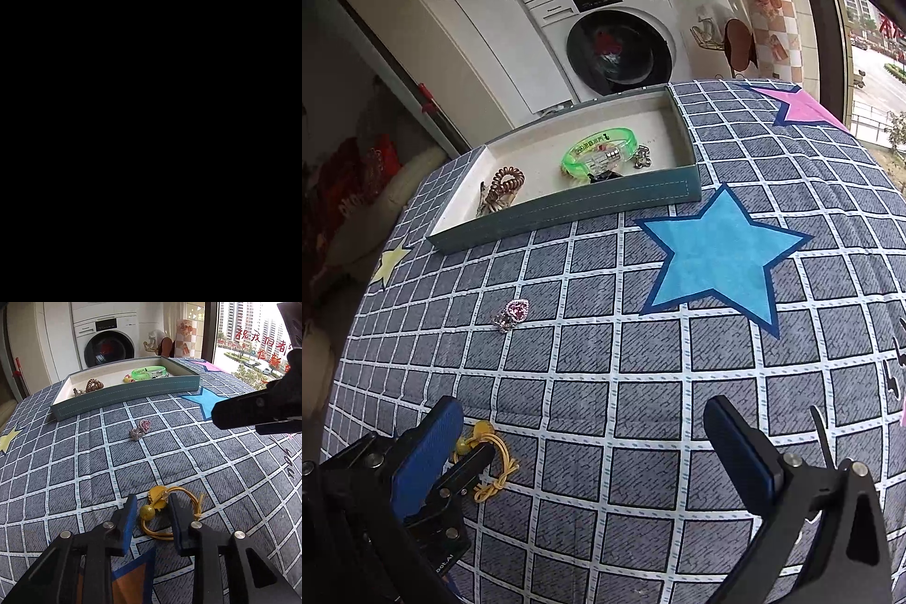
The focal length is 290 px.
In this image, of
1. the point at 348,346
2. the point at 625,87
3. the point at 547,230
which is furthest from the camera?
the point at 625,87

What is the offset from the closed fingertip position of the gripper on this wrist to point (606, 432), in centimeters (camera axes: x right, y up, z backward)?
(1.1, -3.0, -2.4)

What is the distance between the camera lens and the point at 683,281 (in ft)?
0.603

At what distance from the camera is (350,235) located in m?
1.074

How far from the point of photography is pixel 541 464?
15.1 centimetres

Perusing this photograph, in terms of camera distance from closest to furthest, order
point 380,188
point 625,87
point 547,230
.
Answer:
point 547,230
point 625,87
point 380,188

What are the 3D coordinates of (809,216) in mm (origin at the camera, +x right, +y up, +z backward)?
(161, 68, -173)

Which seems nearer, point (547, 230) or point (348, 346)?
point (547, 230)

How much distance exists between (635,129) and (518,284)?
9.15 inches

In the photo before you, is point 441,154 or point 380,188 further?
point 380,188

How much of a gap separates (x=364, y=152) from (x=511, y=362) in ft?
6.435

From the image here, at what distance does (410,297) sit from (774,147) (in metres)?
0.442

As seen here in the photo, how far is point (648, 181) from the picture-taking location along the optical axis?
0.663ft

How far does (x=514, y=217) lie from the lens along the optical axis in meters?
0.247

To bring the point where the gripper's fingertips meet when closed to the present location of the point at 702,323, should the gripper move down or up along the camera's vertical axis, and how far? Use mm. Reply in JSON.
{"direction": "up", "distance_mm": 31}

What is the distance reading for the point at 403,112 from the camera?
3.274 feet

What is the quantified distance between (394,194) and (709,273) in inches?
48.63

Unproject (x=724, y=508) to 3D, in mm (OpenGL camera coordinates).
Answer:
(65, -104, -108)

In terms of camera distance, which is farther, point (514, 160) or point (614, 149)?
point (514, 160)

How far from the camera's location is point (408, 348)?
0.816ft

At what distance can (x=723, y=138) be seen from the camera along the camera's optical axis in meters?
0.250

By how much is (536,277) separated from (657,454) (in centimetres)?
16.3

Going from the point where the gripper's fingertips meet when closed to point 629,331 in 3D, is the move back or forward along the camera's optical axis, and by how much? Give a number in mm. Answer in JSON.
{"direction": "forward", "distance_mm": 52}

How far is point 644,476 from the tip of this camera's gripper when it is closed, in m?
0.059

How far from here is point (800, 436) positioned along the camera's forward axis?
0.113m

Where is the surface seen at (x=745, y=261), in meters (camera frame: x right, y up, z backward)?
(0.096, 0.028, -0.176)
